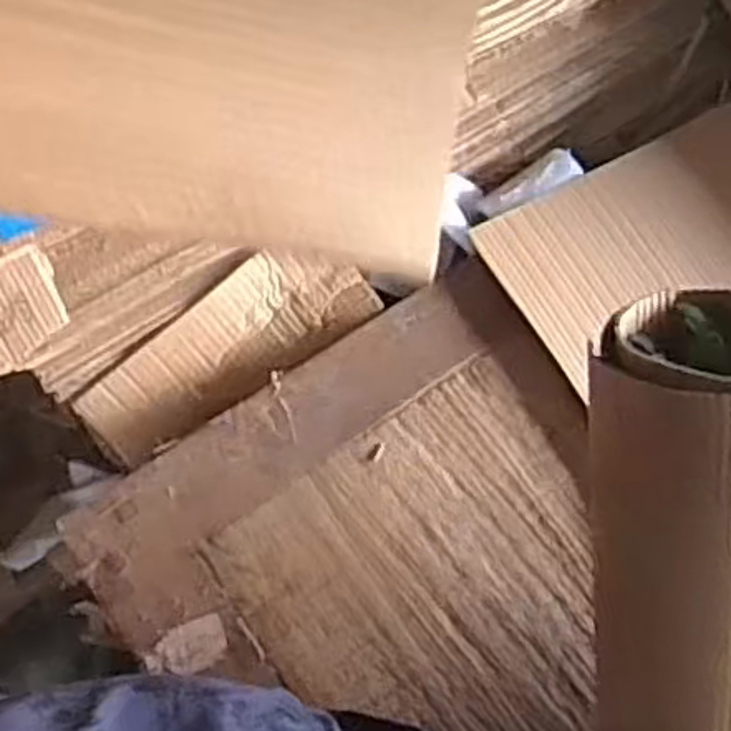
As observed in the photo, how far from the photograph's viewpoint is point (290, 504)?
857 millimetres

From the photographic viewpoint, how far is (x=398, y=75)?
45.2cm

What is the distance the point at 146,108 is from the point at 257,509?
19.07 inches

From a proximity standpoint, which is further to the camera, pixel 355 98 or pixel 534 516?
pixel 534 516

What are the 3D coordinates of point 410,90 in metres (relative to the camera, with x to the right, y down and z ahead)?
(0.020, -0.123, 0.455)

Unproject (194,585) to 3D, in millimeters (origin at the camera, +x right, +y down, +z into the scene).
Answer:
(-140, 181, 833)

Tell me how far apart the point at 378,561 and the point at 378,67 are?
489 mm

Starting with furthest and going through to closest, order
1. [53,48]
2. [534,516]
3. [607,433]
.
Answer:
[534,516], [607,433], [53,48]

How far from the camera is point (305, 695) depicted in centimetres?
79.9

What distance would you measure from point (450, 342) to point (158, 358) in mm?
264

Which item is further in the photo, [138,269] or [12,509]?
[12,509]

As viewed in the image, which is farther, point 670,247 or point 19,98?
point 670,247

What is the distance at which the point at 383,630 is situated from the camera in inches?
32.21

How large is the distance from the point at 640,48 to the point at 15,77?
0.771 meters

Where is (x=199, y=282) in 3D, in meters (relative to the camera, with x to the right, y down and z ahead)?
(-0.148, -0.074, 0.907)

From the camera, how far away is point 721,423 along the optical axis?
1.737 feet

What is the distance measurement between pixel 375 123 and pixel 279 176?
5.0cm

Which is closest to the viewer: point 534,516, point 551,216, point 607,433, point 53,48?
point 53,48

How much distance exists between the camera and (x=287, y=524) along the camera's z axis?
33.50 inches

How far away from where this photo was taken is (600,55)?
102.0cm

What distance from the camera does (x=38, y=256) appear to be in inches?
33.63

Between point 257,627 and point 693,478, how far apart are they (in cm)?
40.6

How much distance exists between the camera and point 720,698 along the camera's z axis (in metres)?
0.607
